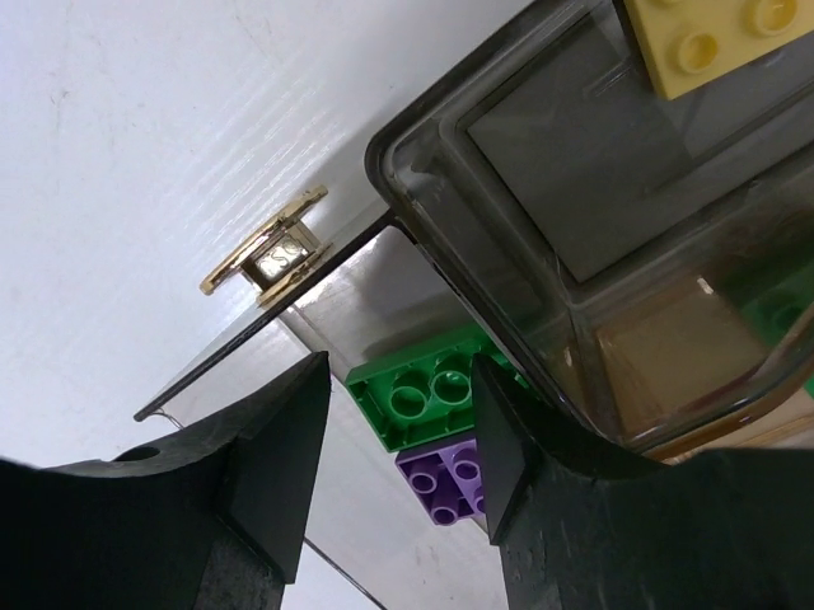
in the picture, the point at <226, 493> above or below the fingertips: below
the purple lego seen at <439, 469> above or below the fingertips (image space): below
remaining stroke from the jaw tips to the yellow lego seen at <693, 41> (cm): 4.2
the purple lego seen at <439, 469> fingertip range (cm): 4.4
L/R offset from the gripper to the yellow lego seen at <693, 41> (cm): right by 7.1
